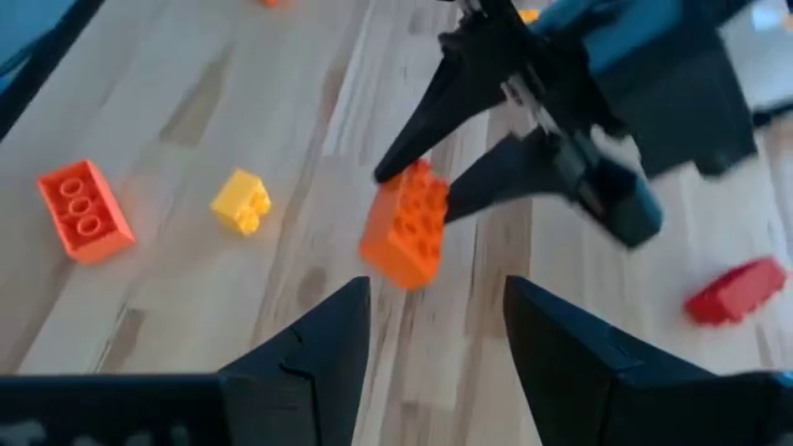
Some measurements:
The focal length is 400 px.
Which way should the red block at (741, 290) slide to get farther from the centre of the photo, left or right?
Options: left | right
right
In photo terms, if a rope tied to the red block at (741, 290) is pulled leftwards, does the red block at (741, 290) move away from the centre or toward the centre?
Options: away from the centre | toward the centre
toward the centre
